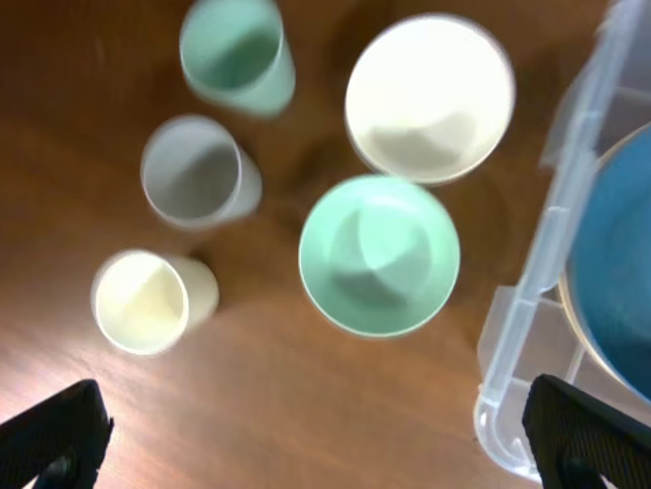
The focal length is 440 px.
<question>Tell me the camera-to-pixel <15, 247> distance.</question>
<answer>Close to 17.6 inches.</answer>
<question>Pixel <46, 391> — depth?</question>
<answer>17.3 inches, roughly.</answer>
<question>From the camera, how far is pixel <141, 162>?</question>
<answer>It's 16.6 inches away.</answer>
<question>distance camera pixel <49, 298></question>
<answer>Estimated at 17.3 inches.</answer>
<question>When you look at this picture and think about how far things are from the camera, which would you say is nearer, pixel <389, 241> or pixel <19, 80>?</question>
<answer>Pixel <389, 241>.</answer>
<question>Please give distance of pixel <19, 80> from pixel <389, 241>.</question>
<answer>About 16.2 inches.</answer>
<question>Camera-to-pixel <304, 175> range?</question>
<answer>Somewhere near 15.4 inches.</answer>
